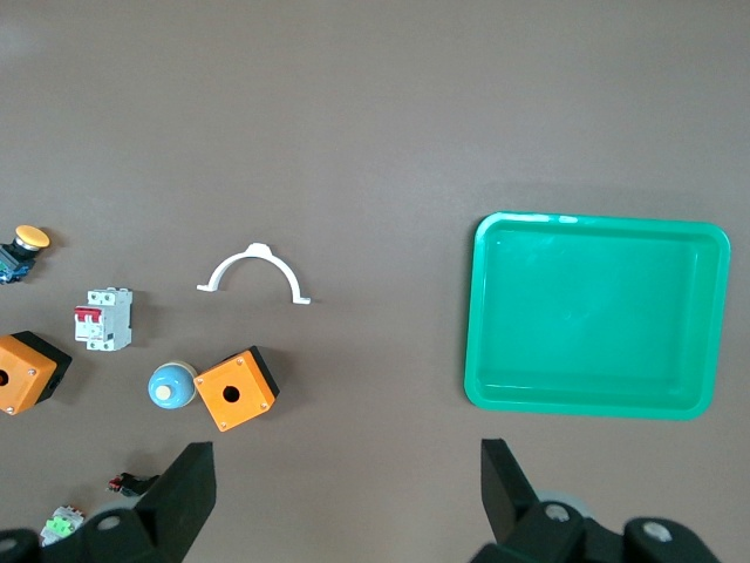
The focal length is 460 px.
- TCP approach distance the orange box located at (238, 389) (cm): 39.4
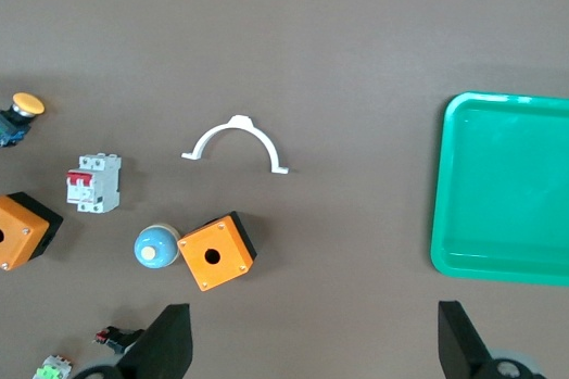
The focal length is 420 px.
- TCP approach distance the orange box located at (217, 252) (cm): 39.8
